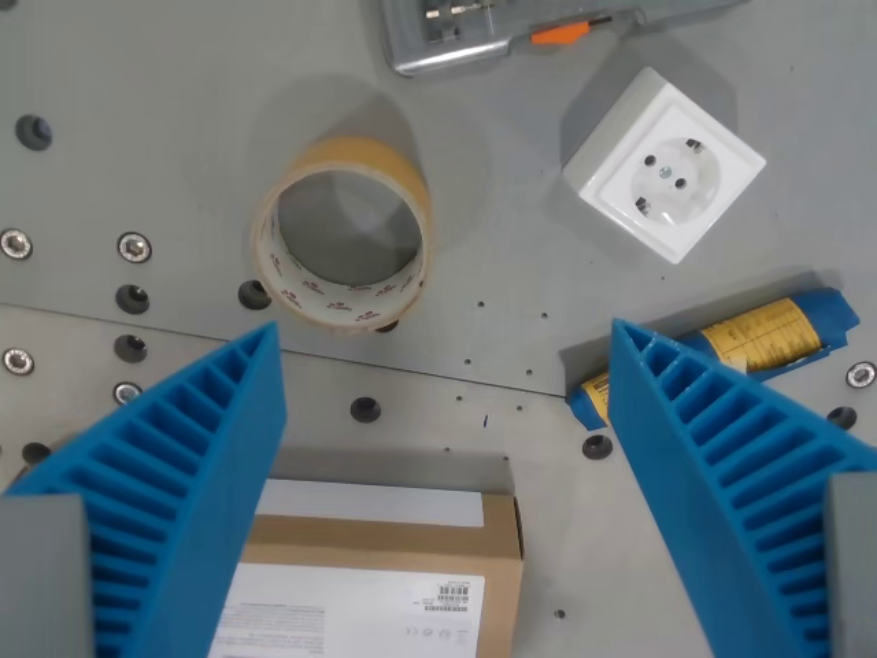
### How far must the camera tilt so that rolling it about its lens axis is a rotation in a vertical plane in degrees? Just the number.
64

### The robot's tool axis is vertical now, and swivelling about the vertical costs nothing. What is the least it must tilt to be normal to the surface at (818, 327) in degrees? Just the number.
36

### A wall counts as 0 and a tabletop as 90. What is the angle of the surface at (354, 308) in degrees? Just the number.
0

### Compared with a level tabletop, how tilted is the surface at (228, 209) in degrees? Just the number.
0

